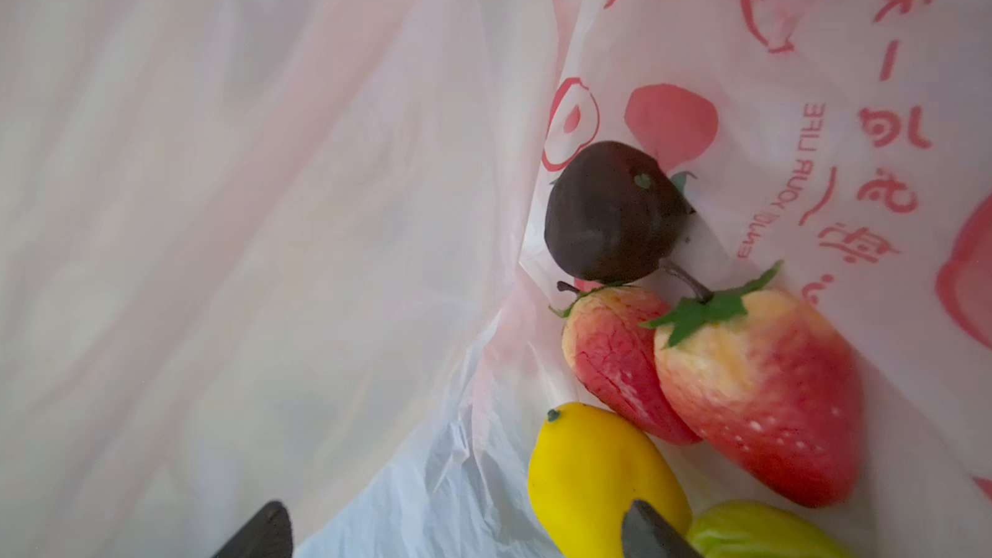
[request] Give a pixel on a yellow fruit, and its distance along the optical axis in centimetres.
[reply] 598,477, 17.4cm
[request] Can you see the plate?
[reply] No
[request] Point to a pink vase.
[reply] Not in frame
